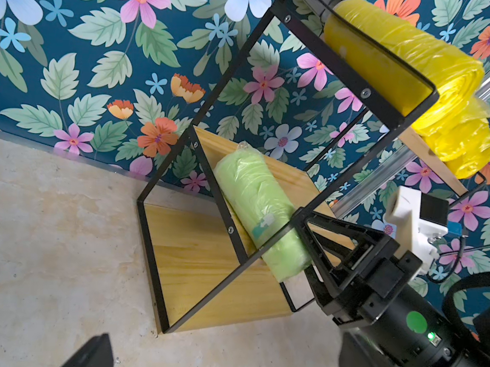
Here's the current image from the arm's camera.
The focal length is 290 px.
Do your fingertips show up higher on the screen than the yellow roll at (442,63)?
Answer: no
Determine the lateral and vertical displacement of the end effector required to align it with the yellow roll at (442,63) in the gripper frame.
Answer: 15.3 cm right, then 7.1 cm up
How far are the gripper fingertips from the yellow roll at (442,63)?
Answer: 23.3 cm
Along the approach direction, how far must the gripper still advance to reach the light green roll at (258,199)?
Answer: 20.0 cm
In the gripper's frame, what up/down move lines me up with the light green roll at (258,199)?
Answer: 5.7 cm down
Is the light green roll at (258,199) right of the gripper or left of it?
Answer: right
